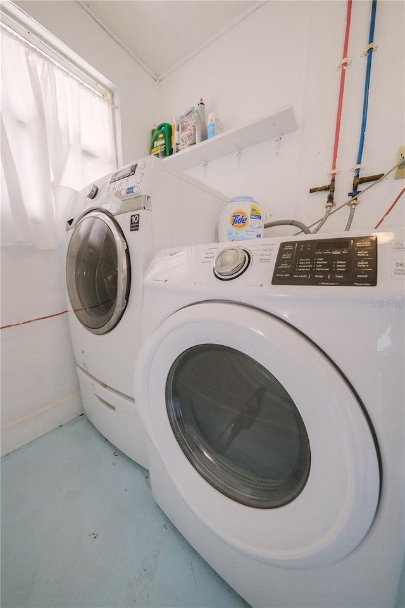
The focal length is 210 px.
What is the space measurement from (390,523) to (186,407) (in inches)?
17.7

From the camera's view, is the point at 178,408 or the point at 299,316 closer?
the point at 299,316

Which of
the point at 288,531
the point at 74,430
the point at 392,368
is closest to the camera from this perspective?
the point at 392,368

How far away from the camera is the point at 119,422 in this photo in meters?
0.91

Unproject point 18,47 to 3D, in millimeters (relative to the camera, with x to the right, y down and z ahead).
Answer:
(-869, -1210, 990)

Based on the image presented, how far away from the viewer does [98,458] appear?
3.21ft

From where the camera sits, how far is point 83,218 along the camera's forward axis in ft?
3.03

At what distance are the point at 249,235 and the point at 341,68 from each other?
925mm

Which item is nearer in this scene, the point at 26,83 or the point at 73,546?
the point at 73,546

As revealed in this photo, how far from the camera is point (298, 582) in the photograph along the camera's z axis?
0.42 metres

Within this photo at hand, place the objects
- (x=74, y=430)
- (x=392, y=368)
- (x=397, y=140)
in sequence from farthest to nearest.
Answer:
(x=74, y=430) → (x=397, y=140) → (x=392, y=368)

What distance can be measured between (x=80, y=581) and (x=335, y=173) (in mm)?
1844

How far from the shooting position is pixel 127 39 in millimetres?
1428

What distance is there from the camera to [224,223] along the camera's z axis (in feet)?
3.53

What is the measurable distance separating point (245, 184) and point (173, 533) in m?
1.73

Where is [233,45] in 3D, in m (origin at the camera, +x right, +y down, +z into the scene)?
(0.20, -1.67, 1.36)

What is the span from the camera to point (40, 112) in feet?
3.29

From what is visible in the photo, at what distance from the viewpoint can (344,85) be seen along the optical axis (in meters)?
1.03

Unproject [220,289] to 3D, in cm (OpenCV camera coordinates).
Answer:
(4, -3, 45)

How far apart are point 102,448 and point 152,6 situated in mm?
2480

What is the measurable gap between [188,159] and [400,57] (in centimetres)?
111

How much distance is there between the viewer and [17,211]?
37.5 inches

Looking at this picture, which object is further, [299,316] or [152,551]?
[152,551]
